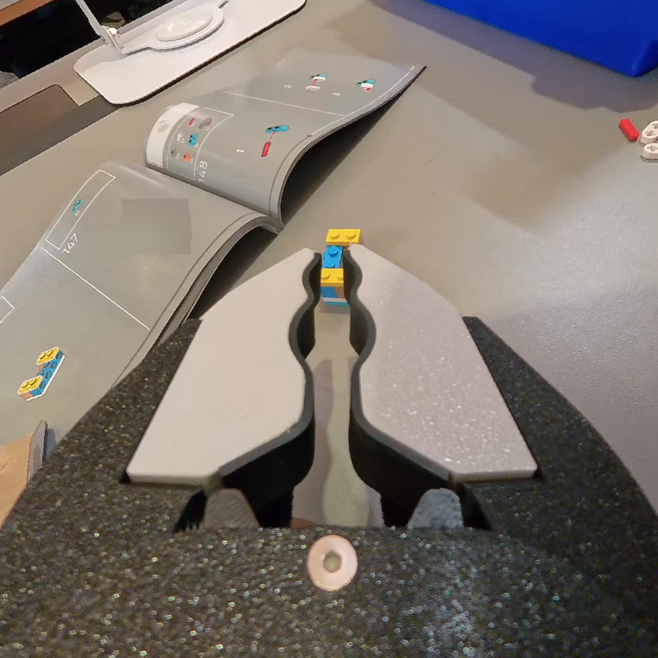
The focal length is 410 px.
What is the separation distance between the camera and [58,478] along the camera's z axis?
6.7 cm

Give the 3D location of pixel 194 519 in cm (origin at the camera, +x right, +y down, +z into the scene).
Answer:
(-2.0, 2.7, 6.5)

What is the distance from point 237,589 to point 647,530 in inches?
2.17

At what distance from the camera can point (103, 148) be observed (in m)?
0.323

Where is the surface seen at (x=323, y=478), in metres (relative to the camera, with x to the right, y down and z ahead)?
(-0.002, 0.054, 0.164)

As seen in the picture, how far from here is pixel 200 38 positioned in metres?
0.379

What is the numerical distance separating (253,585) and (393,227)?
0.190m

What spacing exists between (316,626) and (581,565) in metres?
0.035

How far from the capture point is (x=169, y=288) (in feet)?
0.671

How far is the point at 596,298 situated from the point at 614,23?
0.581 ft

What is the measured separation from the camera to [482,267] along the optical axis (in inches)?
7.54

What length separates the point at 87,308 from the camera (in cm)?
22.1

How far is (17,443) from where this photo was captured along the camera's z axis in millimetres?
193

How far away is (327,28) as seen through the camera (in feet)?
1.139

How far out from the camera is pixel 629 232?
0.183 meters

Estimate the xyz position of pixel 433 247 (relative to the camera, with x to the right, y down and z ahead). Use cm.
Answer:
(5.3, -4.3, 20.3)
